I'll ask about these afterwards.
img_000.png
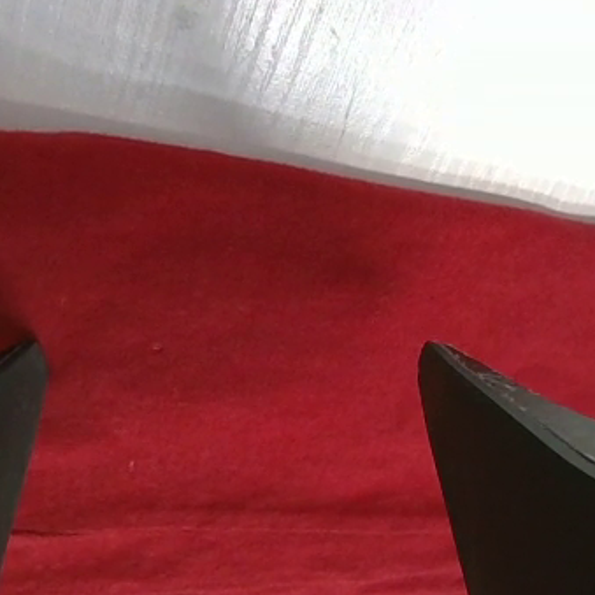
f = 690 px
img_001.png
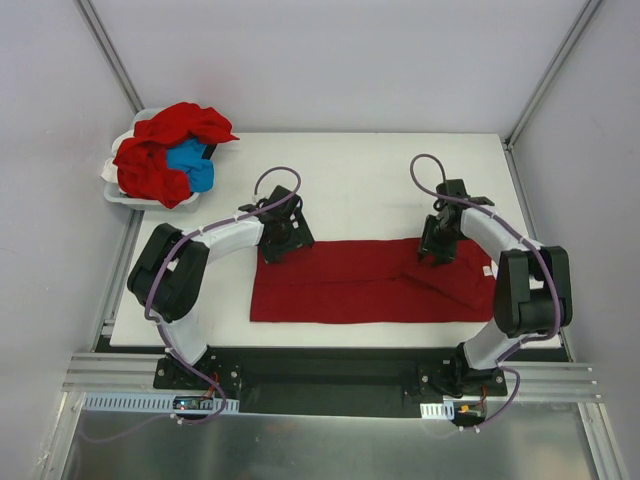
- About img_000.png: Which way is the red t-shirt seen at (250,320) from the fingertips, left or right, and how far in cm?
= 0.5 to the right
